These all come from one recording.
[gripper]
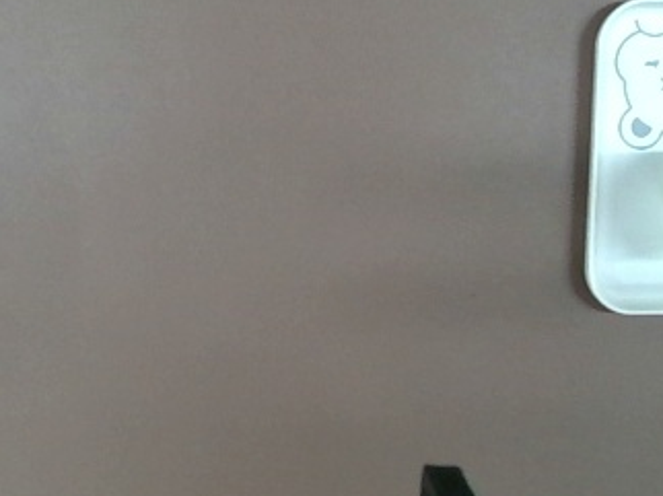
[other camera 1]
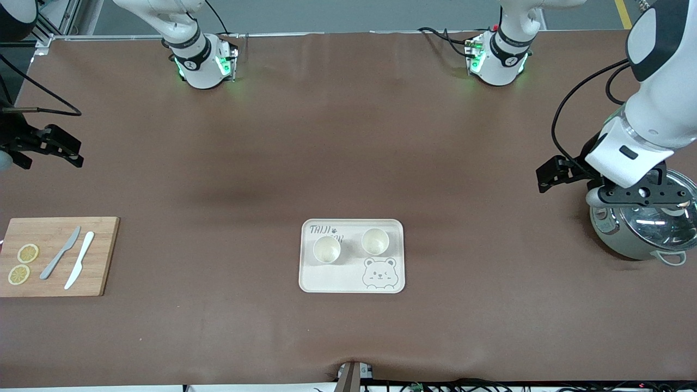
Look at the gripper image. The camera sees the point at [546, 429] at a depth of 61.4 cm.
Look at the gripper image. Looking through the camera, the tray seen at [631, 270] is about 60.1 cm away.
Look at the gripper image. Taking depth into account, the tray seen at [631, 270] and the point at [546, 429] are 13.0 cm apart.
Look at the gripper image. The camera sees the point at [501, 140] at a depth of 57.9 cm.
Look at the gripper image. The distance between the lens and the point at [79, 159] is 54.7 cm.
